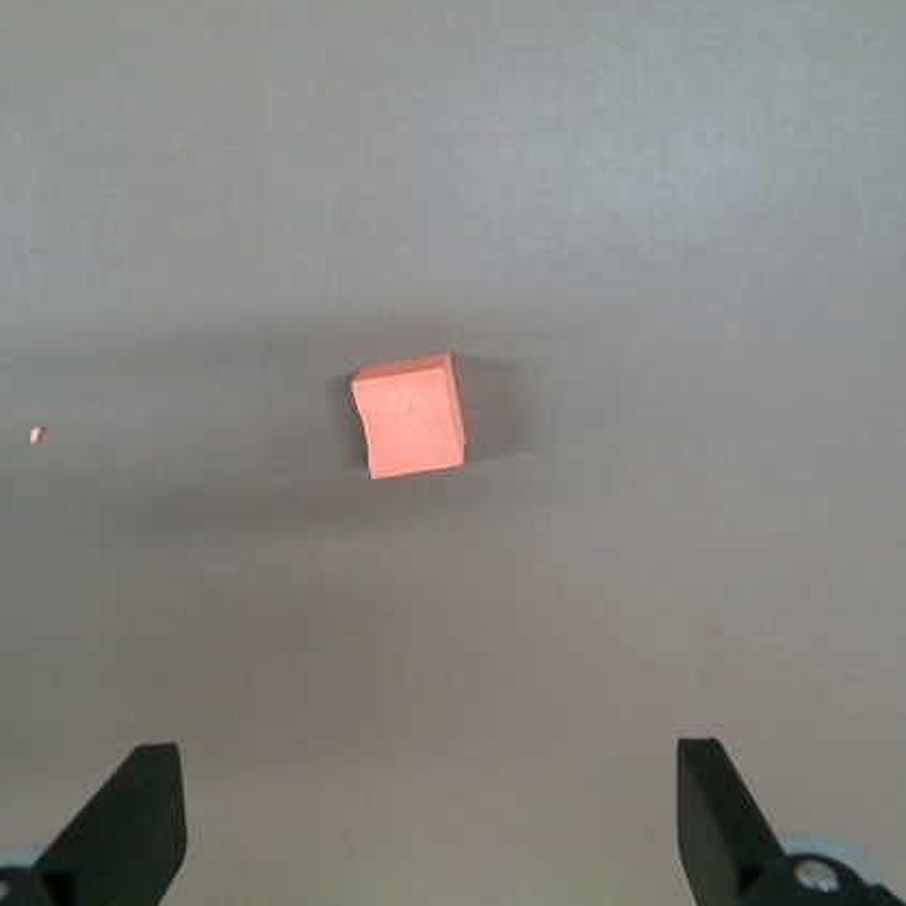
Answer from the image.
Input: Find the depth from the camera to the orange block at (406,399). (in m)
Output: 0.514
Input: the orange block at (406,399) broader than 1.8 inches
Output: Yes
